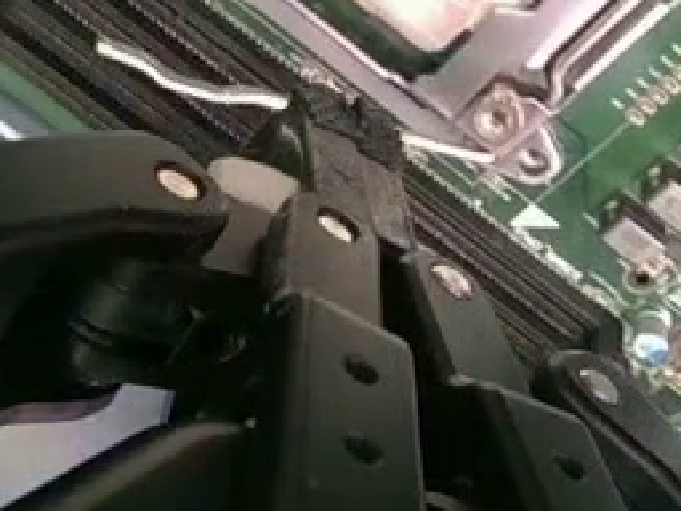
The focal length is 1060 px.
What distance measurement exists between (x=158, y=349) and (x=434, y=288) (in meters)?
0.033

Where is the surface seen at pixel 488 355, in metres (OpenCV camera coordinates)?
(0.016, 0.011, 0.116)

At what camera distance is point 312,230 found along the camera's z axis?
0.386 feet

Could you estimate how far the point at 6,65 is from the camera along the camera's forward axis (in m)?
0.207

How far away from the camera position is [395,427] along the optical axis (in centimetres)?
8.8

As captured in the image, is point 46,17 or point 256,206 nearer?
point 256,206

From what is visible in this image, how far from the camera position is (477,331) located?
119 millimetres

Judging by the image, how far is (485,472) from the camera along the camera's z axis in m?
0.097

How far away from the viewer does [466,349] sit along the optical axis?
0.114 m

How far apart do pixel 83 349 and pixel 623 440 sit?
5.7 cm

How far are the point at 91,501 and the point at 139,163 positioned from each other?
0.146ft

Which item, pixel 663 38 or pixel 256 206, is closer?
pixel 256 206

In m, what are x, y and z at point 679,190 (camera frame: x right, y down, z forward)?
(0.058, -0.011, 0.185)

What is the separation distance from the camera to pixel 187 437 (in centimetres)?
8.4

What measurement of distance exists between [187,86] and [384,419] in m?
0.124

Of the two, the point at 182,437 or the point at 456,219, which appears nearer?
the point at 182,437

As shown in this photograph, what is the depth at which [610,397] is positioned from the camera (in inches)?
4.73

